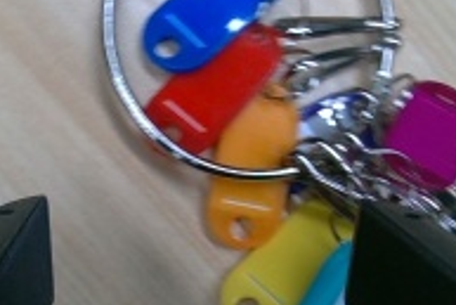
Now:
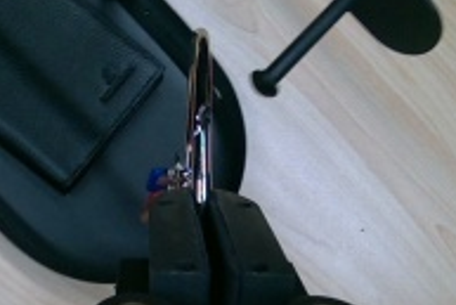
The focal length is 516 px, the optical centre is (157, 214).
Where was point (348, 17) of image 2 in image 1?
out of view
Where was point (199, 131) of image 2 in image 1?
moved
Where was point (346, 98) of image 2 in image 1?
out of view
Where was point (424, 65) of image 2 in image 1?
out of view
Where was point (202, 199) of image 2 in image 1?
on the gripper
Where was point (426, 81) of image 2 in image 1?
out of view
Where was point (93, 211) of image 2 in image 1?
out of view
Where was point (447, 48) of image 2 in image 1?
out of view
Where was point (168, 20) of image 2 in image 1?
out of view
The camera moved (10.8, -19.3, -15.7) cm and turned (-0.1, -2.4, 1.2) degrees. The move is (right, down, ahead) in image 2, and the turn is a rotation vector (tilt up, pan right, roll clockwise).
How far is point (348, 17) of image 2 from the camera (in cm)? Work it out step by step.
Same point in image 1: out of view, so can't triangulate
Estimated depth ≈ 33.0 cm
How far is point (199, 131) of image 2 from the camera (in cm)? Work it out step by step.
Same point in image 1: it moved, so can't triangulate
Estimated depth ≈ 11.8 cm
